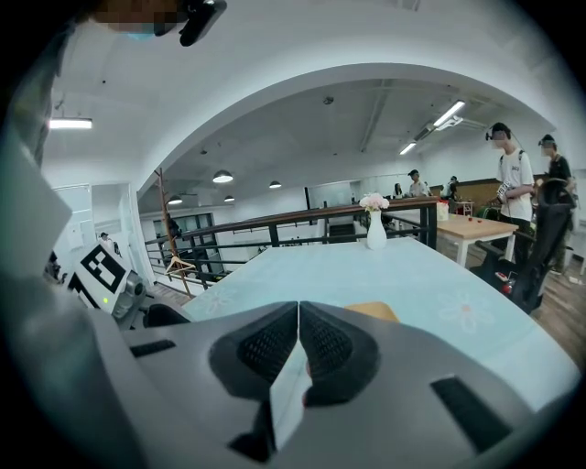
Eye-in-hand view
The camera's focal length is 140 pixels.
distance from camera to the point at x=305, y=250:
0.85 metres
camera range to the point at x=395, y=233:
0.87 metres
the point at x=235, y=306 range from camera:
0.38 metres
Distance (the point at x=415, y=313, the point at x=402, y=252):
0.41 metres
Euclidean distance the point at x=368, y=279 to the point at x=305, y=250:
0.48 metres
